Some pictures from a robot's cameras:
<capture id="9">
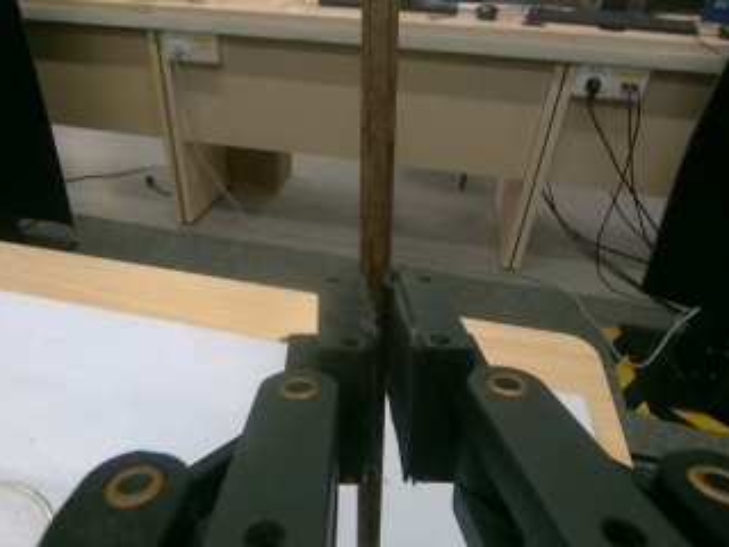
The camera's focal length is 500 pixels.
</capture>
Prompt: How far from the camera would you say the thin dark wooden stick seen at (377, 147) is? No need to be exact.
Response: 0.1 m.

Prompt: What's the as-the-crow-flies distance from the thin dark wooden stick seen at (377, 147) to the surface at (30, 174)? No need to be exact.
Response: 1.6 m.

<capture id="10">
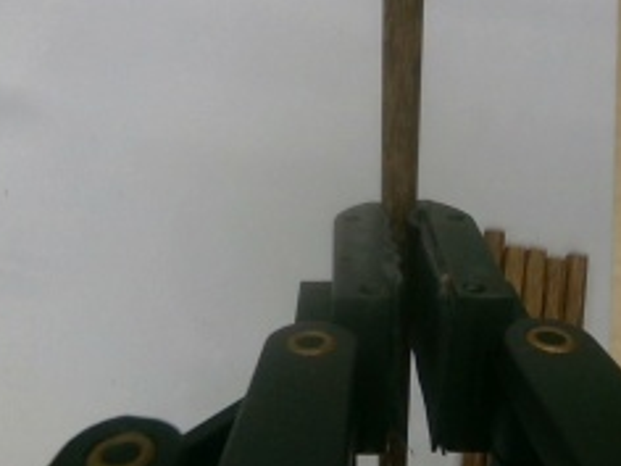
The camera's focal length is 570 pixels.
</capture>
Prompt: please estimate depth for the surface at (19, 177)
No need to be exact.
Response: 0.2 m.

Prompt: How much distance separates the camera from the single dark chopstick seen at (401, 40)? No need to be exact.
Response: 0.1 m.

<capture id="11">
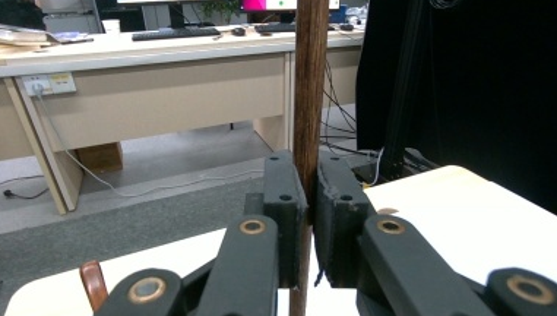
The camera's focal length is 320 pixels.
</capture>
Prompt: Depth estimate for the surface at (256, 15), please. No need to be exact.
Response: 2.0 m.

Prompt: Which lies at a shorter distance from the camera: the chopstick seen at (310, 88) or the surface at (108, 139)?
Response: The chopstick seen at (310, 88).

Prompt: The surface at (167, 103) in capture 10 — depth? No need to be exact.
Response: 0.2 m.

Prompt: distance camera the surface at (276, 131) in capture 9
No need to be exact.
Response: 1.6 m.

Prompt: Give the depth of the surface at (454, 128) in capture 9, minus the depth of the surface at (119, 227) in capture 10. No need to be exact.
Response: 1.3 m.

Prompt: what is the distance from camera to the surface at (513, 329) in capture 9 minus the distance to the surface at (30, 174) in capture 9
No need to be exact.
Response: -0.9 m.

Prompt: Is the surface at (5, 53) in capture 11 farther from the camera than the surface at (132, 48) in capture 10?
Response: Yes.

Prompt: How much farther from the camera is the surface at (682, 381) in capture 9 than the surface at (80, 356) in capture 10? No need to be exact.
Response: 1.1 m.

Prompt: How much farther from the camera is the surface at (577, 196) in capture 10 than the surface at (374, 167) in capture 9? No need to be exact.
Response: 0.1 m.

